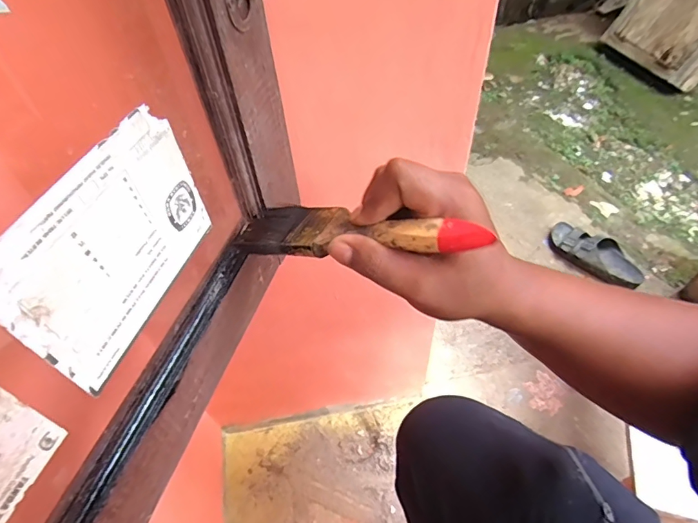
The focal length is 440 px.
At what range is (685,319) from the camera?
0.995 feet

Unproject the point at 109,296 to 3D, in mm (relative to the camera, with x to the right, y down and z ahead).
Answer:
(-123, 18, 222)

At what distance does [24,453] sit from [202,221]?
0.156m

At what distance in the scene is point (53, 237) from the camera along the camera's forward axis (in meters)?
0.184

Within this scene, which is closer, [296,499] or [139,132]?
[139,132]

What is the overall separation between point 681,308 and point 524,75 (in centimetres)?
194.2

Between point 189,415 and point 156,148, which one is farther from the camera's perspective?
point 189,415

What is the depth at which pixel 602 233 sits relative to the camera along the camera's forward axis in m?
1.212

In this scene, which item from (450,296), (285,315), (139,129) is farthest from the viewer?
(285,315)

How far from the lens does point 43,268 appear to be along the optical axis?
18.3 cm

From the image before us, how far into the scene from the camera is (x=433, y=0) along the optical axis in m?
0.332

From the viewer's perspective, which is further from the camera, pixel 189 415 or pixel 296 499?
pixel 296 499

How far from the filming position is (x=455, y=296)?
25.9 cm

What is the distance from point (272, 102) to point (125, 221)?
15.4cm

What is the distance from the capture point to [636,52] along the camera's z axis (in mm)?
1785

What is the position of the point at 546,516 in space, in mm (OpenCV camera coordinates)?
(187, 242, 416)

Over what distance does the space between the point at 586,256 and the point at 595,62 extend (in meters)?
1.215

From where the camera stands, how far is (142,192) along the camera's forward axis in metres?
0.231

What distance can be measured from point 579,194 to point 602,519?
1.157 metres

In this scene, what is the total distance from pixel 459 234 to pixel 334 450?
731 millimetres

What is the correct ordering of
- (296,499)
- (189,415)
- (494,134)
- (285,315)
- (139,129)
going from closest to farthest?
1. (139,129)
2. (189,415)
3. (285,315)
4. (296,499)
5. (494,134)

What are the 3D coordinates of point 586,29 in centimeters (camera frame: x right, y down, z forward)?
(114.7, -112.1, 211.8)

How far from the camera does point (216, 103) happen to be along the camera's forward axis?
0.275m
